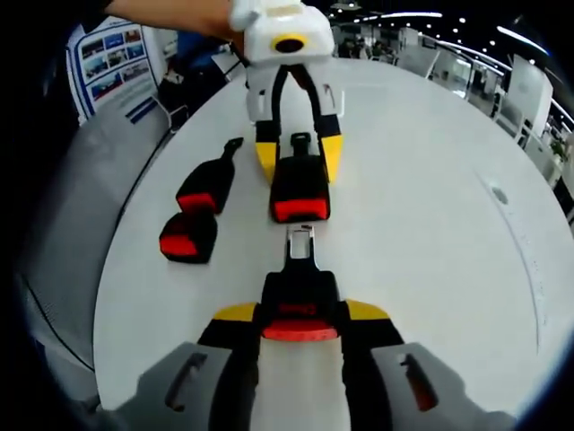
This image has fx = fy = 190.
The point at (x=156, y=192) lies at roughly 23.1 centimetres from the camera.
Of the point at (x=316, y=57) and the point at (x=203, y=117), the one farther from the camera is the point at (x=203, y=117).
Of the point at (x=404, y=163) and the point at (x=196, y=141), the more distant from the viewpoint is the point at (x=196, y=141).
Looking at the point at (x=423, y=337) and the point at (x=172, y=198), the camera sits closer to the point at (x=423, y=337).
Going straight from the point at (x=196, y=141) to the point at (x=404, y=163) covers 35.5 centimetres.
